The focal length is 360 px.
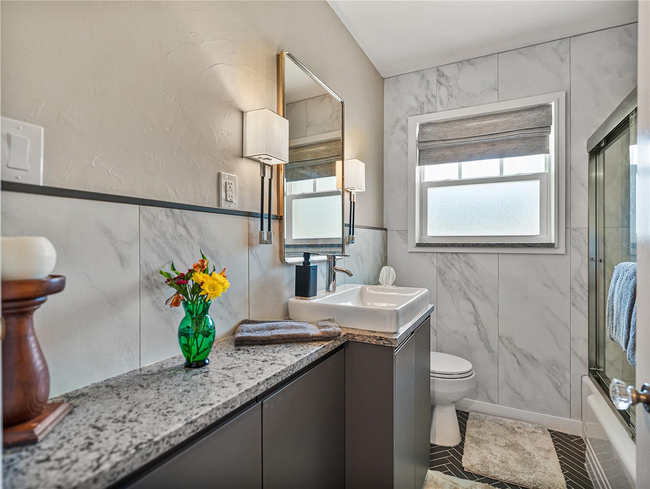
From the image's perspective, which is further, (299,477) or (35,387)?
(299,477)

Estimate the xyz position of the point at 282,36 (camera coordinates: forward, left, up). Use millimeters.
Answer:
(1635, 192, 947)

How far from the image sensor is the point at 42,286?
0.62 m

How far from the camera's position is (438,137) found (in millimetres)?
2713

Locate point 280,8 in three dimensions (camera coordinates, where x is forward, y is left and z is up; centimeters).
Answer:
(162, 20, 106)

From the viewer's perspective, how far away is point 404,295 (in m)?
1.92

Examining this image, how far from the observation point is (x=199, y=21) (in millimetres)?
1186

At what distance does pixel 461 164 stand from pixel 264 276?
6.26 ft

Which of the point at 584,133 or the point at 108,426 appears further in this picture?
the point at 584,133

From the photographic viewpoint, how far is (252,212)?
1419 millimetres

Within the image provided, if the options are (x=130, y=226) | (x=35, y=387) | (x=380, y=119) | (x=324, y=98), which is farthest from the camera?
(x=380, y=119)

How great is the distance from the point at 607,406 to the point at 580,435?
70 centimetres

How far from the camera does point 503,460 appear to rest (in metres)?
2.00

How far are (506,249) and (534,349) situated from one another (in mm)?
694

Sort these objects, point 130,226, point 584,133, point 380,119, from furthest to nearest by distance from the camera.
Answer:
point 380,119 > point 584,133 > point 130,226

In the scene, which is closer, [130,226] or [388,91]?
[130,226]

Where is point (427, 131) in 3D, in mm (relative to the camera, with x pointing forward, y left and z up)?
(2760, -784, 872)

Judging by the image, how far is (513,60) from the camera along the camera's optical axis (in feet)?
8.18

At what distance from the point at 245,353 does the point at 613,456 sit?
5.25 ft

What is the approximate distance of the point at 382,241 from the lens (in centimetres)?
281

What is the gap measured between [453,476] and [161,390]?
173 centimetres

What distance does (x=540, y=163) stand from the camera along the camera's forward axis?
2.46 m

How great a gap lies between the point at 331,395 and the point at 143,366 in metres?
0.63
